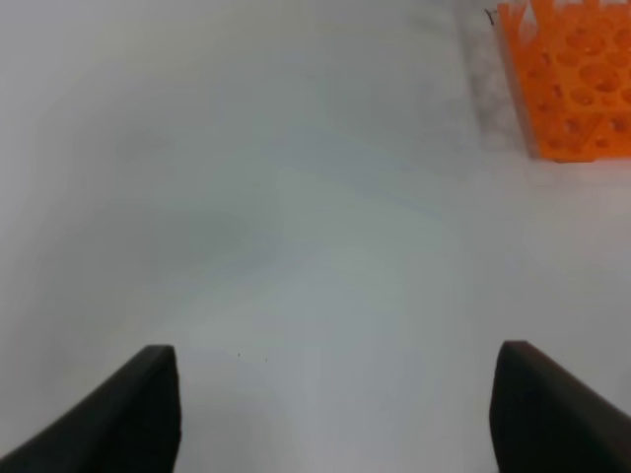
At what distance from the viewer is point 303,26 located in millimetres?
499

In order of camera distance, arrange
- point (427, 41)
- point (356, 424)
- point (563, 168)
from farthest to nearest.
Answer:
point (427, 41)
point (563, 168)
point (356, 424)

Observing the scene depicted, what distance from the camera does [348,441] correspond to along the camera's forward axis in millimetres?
326

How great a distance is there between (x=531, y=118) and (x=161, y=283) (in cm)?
29.3

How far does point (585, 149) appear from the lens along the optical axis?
42.8cm

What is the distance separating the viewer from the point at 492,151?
44.0cm

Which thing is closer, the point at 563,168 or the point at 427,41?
the point at 563,168

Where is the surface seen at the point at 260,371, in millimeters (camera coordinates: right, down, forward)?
(-35, 76, 343)

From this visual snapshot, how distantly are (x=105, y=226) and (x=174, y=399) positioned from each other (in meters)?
0.295

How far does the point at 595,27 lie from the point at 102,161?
0.375 metres

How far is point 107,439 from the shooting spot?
0.088 meters

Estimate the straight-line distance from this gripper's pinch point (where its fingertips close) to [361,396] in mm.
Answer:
224

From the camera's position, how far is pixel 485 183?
0.424 m

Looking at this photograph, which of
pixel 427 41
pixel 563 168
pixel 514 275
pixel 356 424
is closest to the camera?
pixel 356 424

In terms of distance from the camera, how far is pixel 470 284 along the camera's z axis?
38.2 cm

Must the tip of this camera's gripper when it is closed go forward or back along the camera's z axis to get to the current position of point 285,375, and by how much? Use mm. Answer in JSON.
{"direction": "forward", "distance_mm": 219}

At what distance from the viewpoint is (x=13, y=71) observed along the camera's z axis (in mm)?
456

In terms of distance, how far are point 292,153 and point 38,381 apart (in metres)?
0.217

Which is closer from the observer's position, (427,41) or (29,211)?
(29,211)

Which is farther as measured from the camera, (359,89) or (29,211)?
(359,89)

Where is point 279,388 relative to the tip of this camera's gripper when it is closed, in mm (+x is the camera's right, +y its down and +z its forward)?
(-27, 54, 215)

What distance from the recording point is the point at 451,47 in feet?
1.622

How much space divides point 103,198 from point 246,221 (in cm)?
9.7

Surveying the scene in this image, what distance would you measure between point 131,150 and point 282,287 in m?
0.151

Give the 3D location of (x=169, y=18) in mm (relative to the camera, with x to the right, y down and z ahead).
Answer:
(-125, -182, 495)

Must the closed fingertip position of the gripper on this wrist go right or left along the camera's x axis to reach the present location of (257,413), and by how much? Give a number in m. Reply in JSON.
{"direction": "left", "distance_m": 0.038}

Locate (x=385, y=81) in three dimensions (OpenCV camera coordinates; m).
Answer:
(0.051, -0.125, 0.471)
